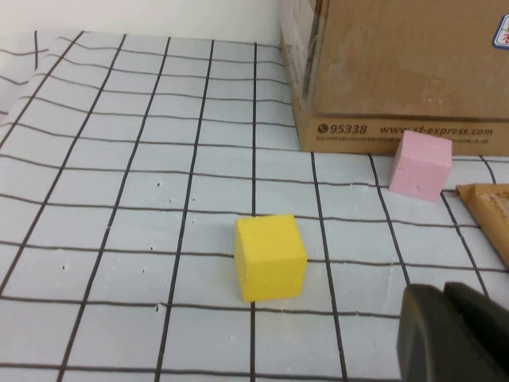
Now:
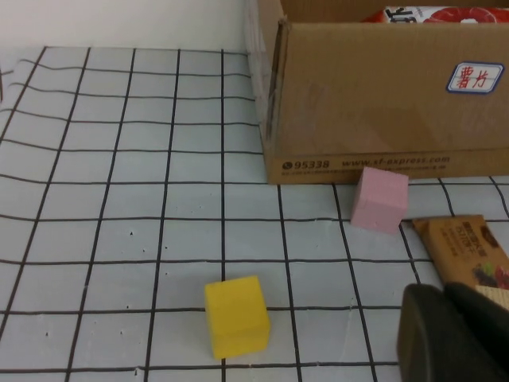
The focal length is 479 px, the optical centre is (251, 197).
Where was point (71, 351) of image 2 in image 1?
[88, 284]
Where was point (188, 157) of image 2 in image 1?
[219, 125]
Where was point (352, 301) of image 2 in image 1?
[393, 258]
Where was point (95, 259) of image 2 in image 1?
[120, 205]
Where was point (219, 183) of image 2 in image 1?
[250, 147]
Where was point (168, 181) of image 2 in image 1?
[198, 143]
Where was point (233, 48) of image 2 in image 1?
[267, 41]
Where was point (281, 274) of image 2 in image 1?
[316, 230]
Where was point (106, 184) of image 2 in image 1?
[135, 142]
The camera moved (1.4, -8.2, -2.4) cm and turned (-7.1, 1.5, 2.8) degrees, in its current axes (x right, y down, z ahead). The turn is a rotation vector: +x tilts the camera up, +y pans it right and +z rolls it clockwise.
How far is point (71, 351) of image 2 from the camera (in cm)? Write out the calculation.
In image 1: (88, 284)
Lens distortion: small
With the camera's turn undone = (88, 284) rotated by (7.1, -1.5, -2.8) degrees = (80, 232)
Shift in y = 232 − 351 = -119 px
Pixels from centre = 232 − 197 = 35 px
Depth = (focal length × move down − pixels from centre × move ahead) / shift = (479 × (-8.2) − 35 × (-2.4)) / (-119) = (-3927.8 − (-84)) / (-119) = -3843.8 / (-119) = 32.3 cm
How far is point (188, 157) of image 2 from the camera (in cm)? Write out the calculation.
In image 1: (219, 125)
Lens distortion: small
With the camera's turn undone = (219, 125) rotated by (7.1, -1.5, -2.8) degrees = (200, 65)
Shift in y = 65 − 157 = -92 px
Pixels from centre = 65 − 197 = -132 px
Depth = (focal length × move down − pixels from centre × move ahead) / shift = (479 × (-8.2) − (-132) × (-2.4)) / (-92) = (-3927.8 − 316.8) / (-92) = -4244.6 / (-92) = 46.1 cm
